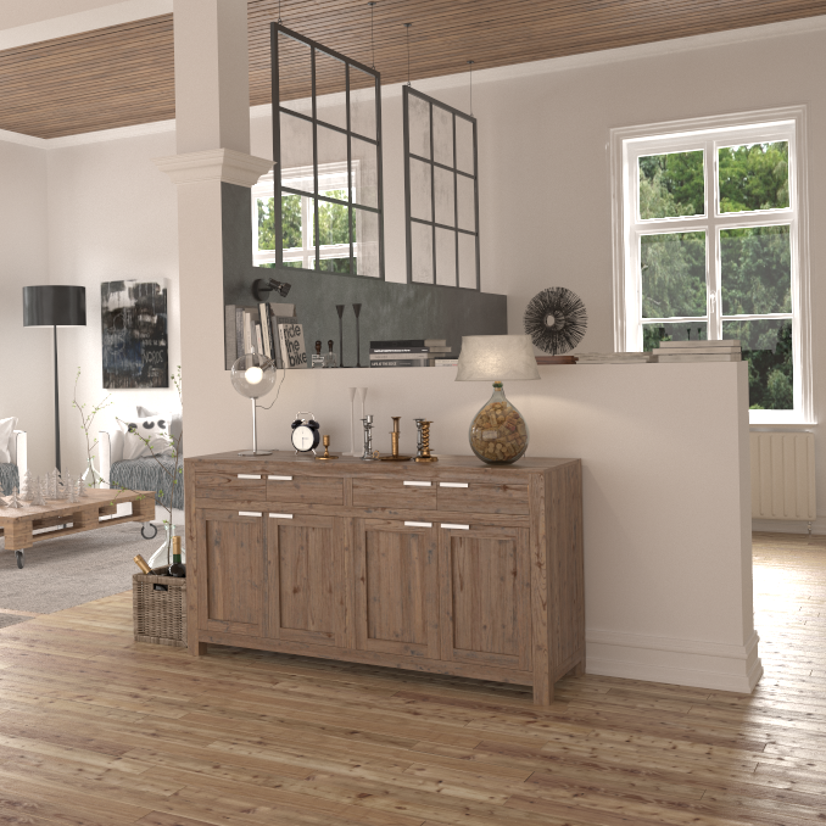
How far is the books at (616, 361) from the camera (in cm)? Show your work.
Edges: (576, 360), (656, 360)
Actual size ~ 28.4 cm
Size in pixels = 656 - 576 = 80 px
Focal length ~ 1080 px
Depth = focal length * actual size / size in pixels = 1080 * 28.4 / 80 = 383.4 cm
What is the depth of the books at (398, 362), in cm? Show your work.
Edges: (369, 361), (434, 361)
Actual size ~ 25.5 cm
Size in pixels = 434 - 369 = 65 px
Depth = focal length * actual size / size in pixels = 1080 * 25.5 / 65 = 423.7 cm
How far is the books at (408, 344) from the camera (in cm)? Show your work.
Edges: (369, 345), (446, 343)
Actual size ~ 30.1 cm
Size in pixels = sqrt((446 - 369)**2 + (345 - 343)**2) = 77 px
Depth = focal length * actual size / size in pixels = 1080 * 30.1 / 77 = 422.2 cm
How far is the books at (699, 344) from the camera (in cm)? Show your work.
Edges: (657, 345), (740, 343)
Actual size ~ 28.2 cm
Size in pixels = sqrt((740 - 657)**2 + (345 - 343)**2) = 83 px
Depth = focal length * actual size / size in pixels = 1080 * 28.2 / 83 = 366.9 cm
